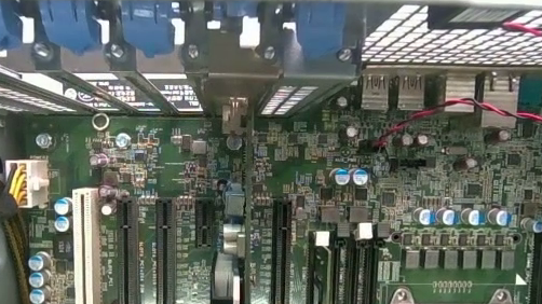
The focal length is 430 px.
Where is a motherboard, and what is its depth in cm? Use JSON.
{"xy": [381, 253], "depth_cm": 23.0}
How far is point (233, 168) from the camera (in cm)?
22.5
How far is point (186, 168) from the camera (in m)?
0.23
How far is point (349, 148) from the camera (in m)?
0.23
